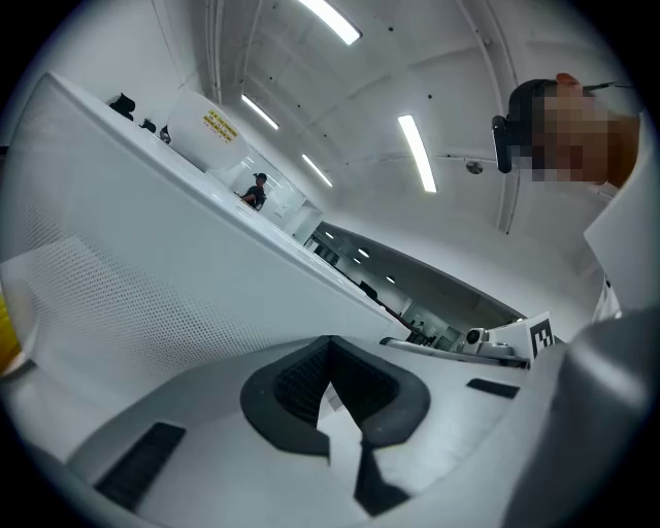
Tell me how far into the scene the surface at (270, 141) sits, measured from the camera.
4103 millimeters.
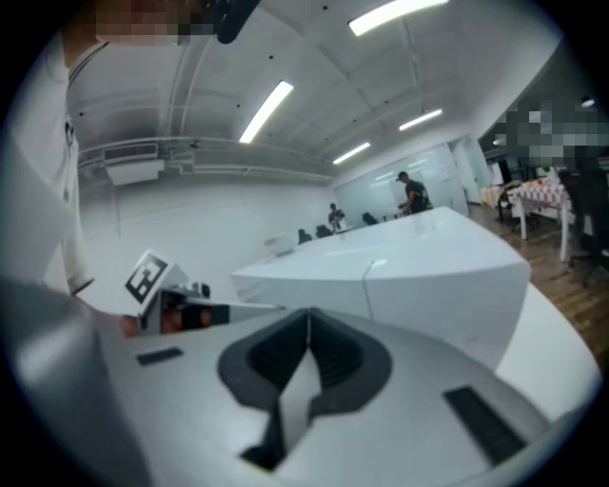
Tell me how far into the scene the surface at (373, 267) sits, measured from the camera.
102 millimeters.
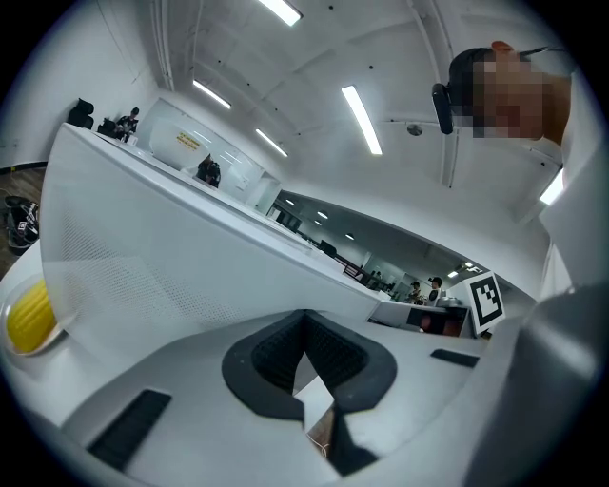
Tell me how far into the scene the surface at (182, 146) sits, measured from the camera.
133 millimeters.
